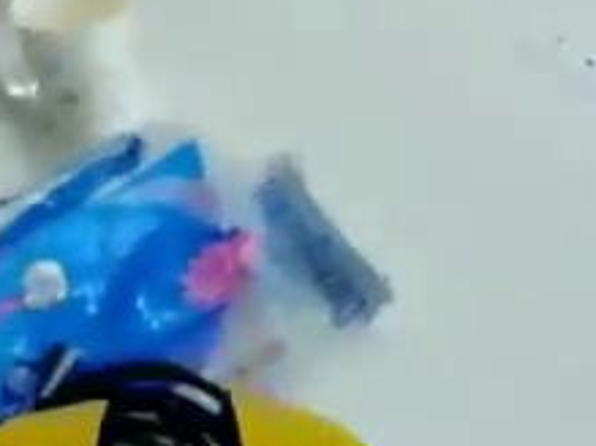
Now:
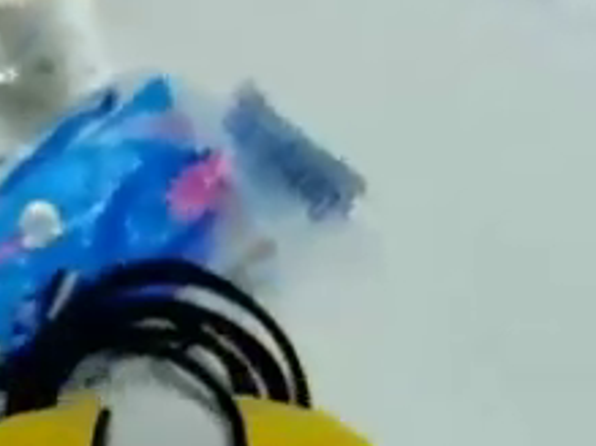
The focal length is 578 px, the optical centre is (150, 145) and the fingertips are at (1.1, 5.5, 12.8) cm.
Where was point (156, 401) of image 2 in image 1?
out of view
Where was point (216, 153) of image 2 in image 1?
[242, 233]
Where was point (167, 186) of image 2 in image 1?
[185, 266]
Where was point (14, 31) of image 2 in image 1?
[40, 57]
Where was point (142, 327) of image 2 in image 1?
[137, 419]
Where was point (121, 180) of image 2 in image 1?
[136, 245]
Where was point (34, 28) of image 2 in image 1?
[60, 60]
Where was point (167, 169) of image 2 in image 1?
[187, 246]
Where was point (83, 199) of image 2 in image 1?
[94, 264]
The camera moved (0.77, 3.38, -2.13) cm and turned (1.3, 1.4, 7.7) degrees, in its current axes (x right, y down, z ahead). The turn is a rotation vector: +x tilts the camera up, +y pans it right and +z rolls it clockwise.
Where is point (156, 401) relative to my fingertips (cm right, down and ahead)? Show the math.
Same point in image 1: out of view, so can't triangulate
Depth ≈ 20.2 cm
Right of the camera ≈ 0.2 cm
Down from the camera ≈ 9.6 cm
From the fingertips = (right, down, depth) − fingertips = (0.2, 9.6, 20.2) − (1.1, 5.5, 12.8) = (-0.9, 4.1, 7.4) cm
Between the fingers? no
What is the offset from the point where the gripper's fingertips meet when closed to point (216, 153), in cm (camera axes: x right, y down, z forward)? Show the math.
Same point in image 1: (242, 233)
Lens distortion: small
Corrected for the turn = (242, 233) rotated by (-1.3, -1.4, -7.7) degrees = (240, 234)
Shift in y = 234 − 153 = 81 px
Pixels from centre = 234 − 145 = 89 px
Depth = (focal length × move down − pixels from centre × move ahead) ÷ shift = (578 × 3.38 − 89 × (-2.13)) ÷ 81 = (1953.64 − (-189.57)) ÷ 81 = 2143.21 ÷ 81 = 26.5 cm
Right of the camera = (x − centre x) × depth ÷ focal length = (216 − 150) × 26.5 ÷ 578 = 3.0 cm
Down from the camera = (y − centre y) × depth ÷ focal length = (153 − 145) × 26.5 ÷ 578 = 0.4 cm
From the fingertips = (right, down, depth) − fingertips = (3.0, 0.4, 26.5) − (1.1, 5.5, 12.8) = (1.9, -5.1, 13.7) cm
Between the fingers? no
